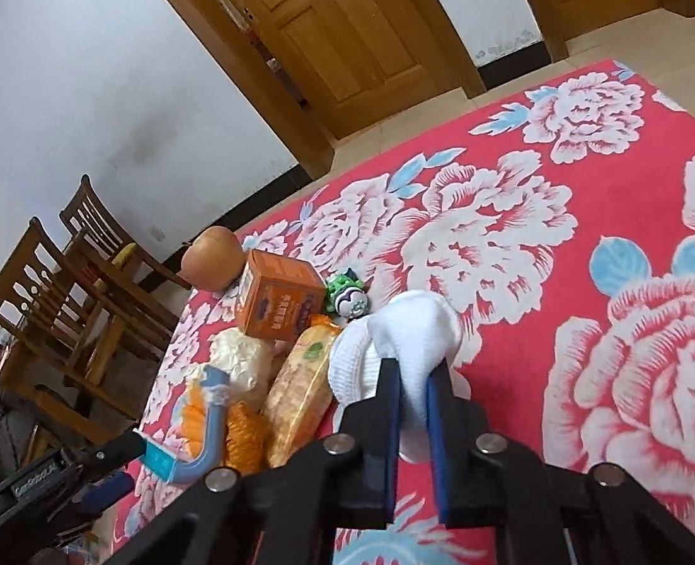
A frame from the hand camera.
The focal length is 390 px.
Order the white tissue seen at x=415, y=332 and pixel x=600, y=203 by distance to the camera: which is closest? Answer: The white tissue seen at x=415, y=332
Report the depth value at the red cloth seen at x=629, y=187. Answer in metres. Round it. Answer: 0.18 m
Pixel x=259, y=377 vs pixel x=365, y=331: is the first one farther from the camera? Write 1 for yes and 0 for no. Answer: 1
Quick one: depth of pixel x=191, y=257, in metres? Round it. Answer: 0.39 m
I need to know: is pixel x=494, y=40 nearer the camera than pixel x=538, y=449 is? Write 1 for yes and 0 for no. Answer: 0
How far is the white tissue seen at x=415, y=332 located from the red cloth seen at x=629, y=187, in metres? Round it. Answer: 0.17 m
